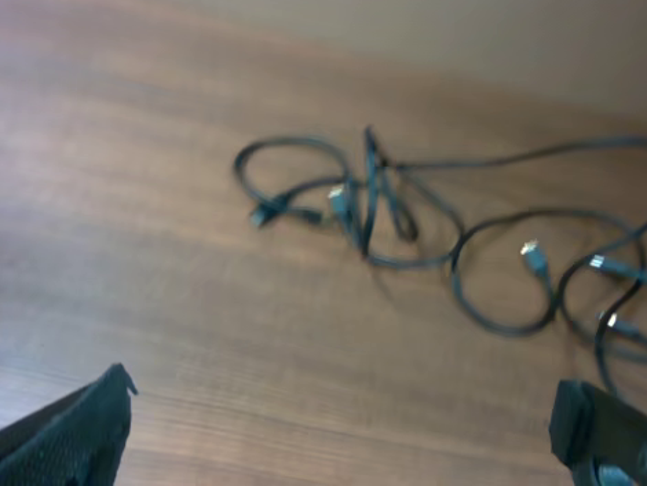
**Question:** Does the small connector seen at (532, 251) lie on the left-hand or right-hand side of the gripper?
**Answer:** right

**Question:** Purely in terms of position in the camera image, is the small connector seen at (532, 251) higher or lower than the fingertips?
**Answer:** The small connector seen at (532, 251) is higher in the camera image.

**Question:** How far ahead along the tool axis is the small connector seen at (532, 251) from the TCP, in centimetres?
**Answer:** 30.6 centimetres or so.

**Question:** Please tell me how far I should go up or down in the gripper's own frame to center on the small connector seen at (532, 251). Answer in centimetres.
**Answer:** You'd move 11.5 centimetres down.

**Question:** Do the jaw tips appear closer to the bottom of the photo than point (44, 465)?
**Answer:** No.

